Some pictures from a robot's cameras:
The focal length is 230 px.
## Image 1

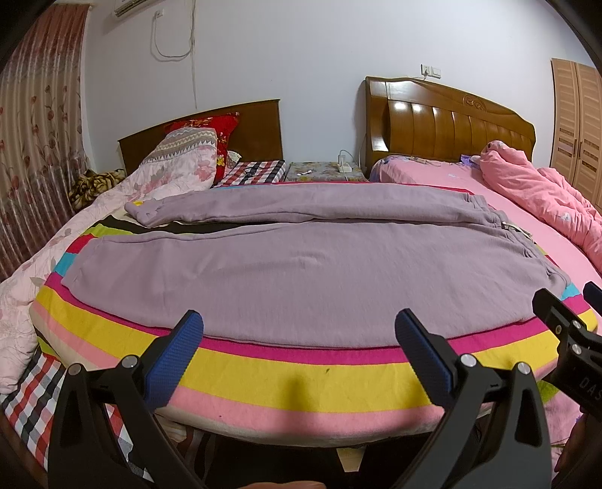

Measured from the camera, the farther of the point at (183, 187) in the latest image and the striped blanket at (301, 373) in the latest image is the point at (183, 187) in the latest image.
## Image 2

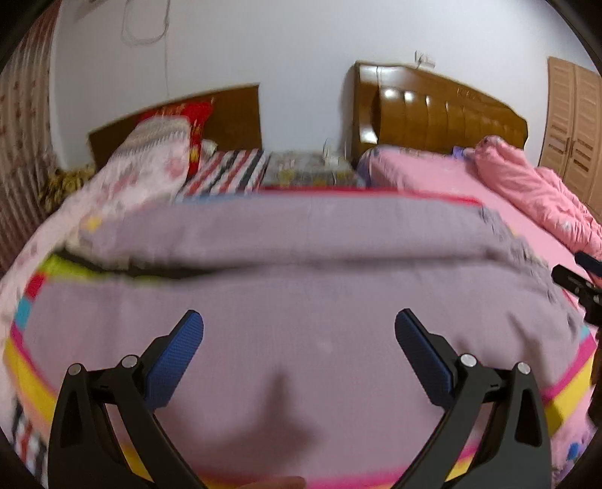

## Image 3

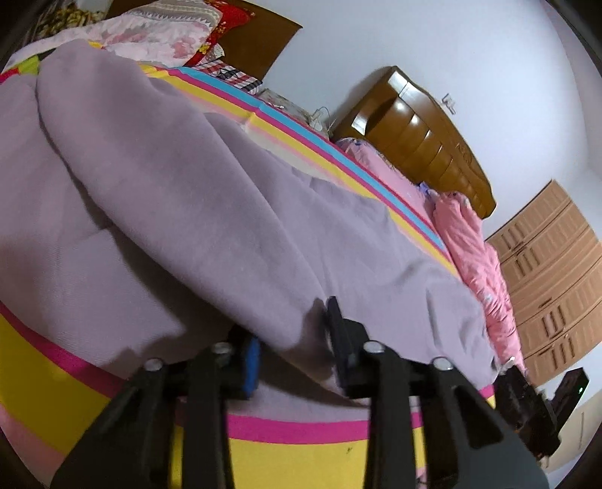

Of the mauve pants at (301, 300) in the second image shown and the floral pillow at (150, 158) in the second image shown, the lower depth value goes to the mauve pants.
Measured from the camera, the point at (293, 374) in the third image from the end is 17.6 cm away.
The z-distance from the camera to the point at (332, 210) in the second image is 39.6 cm.
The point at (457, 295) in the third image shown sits 36.6 cm from the camera.
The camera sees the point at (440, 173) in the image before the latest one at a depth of 94.3 cm.
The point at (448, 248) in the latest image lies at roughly 104.0 cm from the camera.
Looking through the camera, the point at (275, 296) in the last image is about 10.6 cm away.
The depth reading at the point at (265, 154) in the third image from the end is 157.7 cm.
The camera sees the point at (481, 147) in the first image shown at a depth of 126.5 cm.
